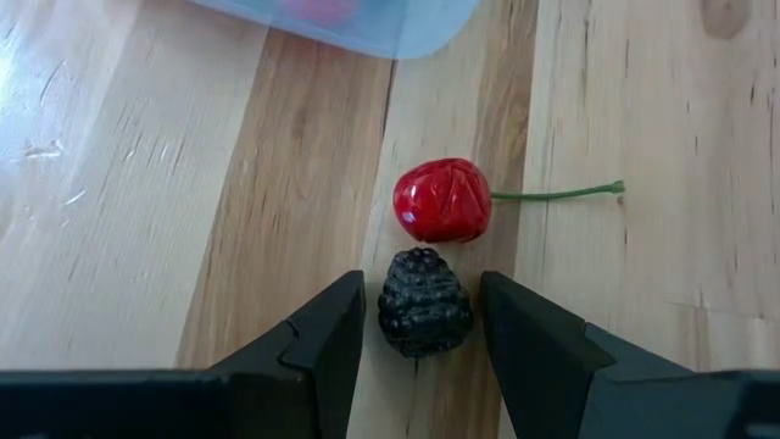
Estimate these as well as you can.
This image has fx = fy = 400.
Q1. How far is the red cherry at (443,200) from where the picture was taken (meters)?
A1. 0.098 m.

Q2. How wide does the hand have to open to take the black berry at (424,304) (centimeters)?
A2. 2.2 cm.

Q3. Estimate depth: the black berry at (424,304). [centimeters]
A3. 9.5 cm.

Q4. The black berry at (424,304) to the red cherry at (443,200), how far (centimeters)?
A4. 2.6 cm.

